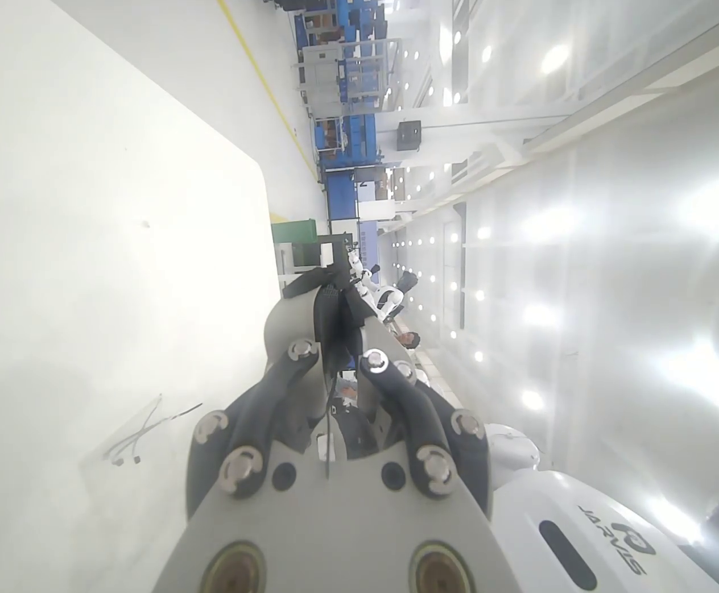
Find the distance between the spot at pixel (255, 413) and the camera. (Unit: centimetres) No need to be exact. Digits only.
7

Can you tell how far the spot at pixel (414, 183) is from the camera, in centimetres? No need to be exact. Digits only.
641

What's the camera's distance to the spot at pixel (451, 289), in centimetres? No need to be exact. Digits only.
622

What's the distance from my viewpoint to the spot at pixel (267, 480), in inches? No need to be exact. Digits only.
2

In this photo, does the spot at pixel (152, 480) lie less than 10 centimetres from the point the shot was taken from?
No.

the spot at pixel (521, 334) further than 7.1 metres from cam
No.

